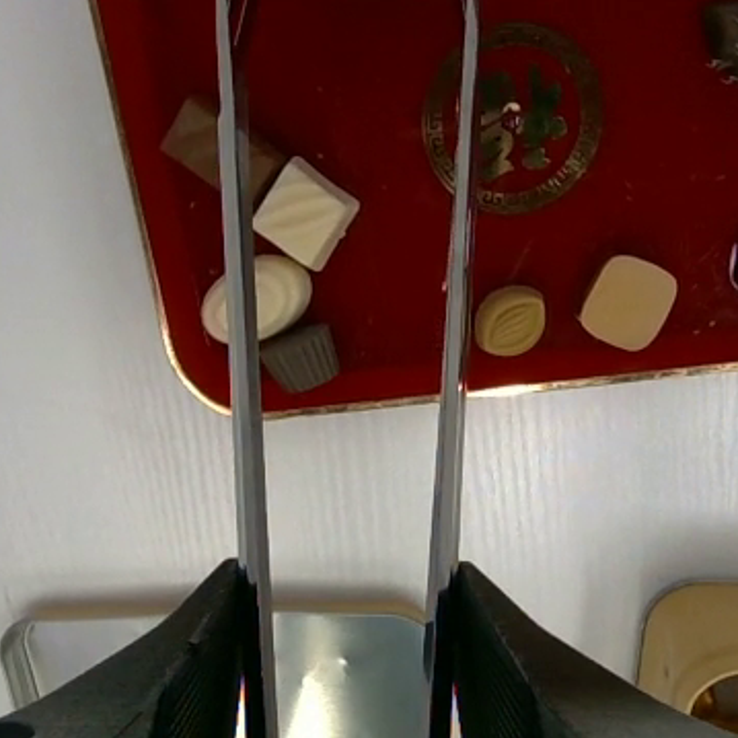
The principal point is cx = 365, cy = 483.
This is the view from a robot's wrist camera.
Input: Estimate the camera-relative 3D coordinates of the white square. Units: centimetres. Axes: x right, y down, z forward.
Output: (-1.8, -8.4, 25.0)
